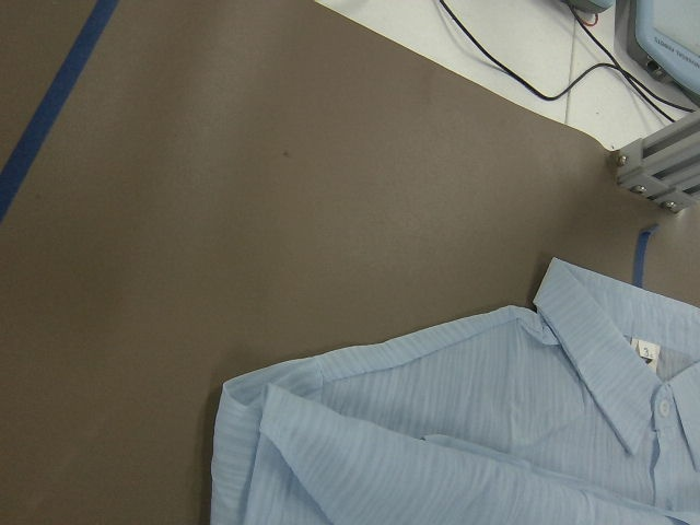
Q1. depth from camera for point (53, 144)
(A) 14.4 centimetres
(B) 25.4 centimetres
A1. (B) 25.4 centimetres

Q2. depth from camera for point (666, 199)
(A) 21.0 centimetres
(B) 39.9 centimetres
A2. (B) 39.9 centimetres

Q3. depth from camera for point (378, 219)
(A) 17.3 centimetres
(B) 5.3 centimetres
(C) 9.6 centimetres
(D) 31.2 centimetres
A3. (D) 31.2 centimetres

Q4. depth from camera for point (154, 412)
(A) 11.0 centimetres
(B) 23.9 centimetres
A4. (B) 23.9 centimetres

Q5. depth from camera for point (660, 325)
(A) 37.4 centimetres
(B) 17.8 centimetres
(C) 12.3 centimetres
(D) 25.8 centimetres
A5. (A) 37.4 centimetres

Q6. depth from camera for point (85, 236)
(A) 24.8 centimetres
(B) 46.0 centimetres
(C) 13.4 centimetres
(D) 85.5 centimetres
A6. (A) 24.8 centimetres

